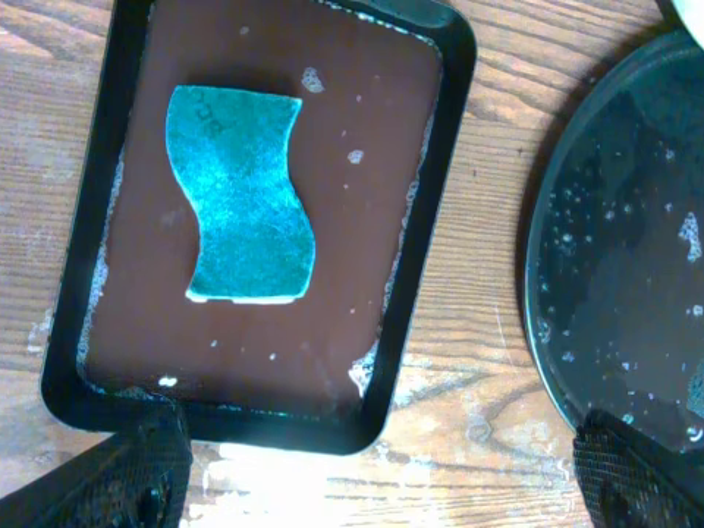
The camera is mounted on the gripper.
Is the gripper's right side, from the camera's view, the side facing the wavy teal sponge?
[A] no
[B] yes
[A] no
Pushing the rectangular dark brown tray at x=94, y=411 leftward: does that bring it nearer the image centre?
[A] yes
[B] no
[B] no
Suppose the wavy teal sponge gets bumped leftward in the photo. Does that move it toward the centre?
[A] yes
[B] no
[B] no
